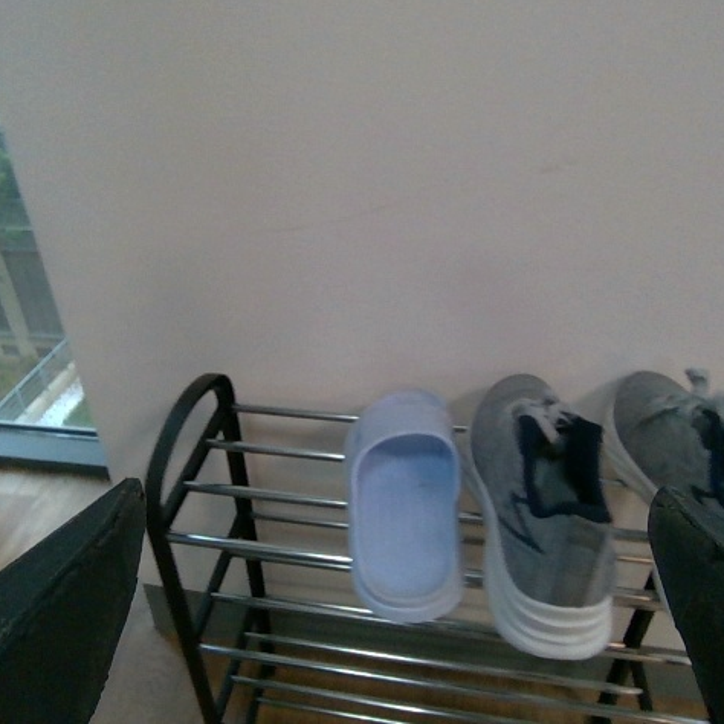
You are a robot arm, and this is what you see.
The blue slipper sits 40.2 cm from the gripper's fingertips.
